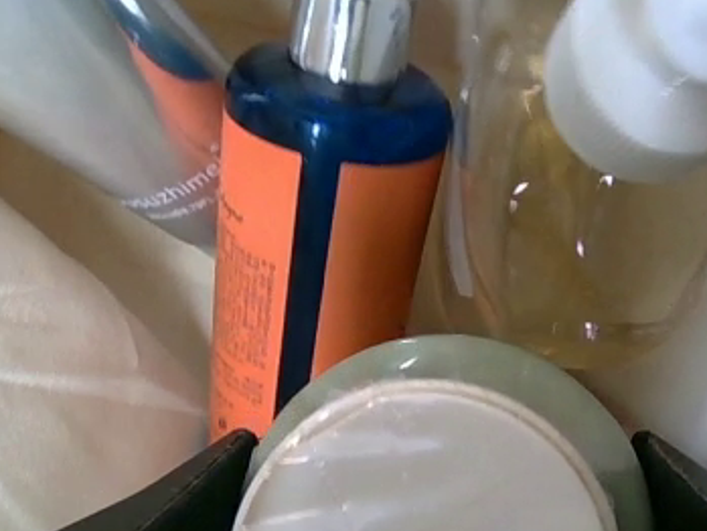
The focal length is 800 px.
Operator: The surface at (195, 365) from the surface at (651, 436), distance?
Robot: Between the surface at (195, 365) and the surface at (651, 436), the distance is 0.177 m.
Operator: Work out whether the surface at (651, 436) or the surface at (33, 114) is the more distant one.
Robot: Measured from the camera, the farther of the surface at (651, 436) and the surface at (33, 114) is the surface at (33, 114).
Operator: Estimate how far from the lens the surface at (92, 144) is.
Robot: From the viewpoint of this photo, the surface at (92, 144) is 0.214 m away.
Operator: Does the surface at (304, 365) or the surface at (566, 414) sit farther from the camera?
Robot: From the camera's viewpoint, the farther of the surface at (304, 365) and the surface at (566, 414) is the surface at (304, 365).
